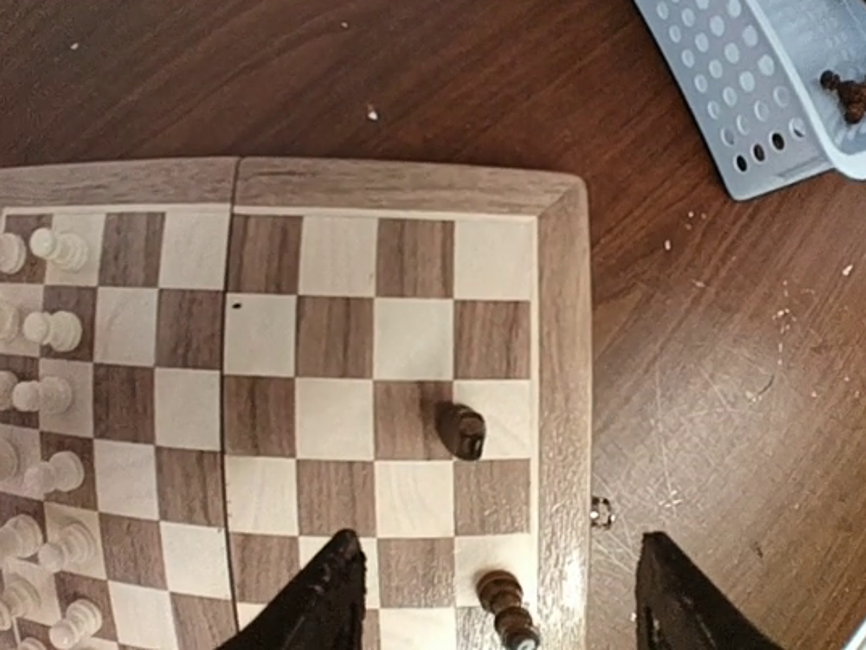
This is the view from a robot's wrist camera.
> left/right distance from the fingertips to the basket seen at (745, 33)
Answer in m. Reply in plain English.
Looks like 0.103 m to the right.
> Along the tool's pointing axis, how far past the tip is the basket seen at (745, 33), in m? Reply in plain English.
The basket seen at (745, 33): 0.162 m.
> How far ahead of the fingertips, in the direction they point, is the board seen at (286, 315), in m? Reply in plain English.
0.106 m forward.
> how much left or right till im lined up with the board seen at (286, 315)
Answer in m. Reply in plain English.
0.081 m to the left.
> In the tool frame, what's the up-or-down component of the offset to the basket seen at (745, 33) from the tool axis, in m? Reply in plain English.
0.100 m up in the tool frame.
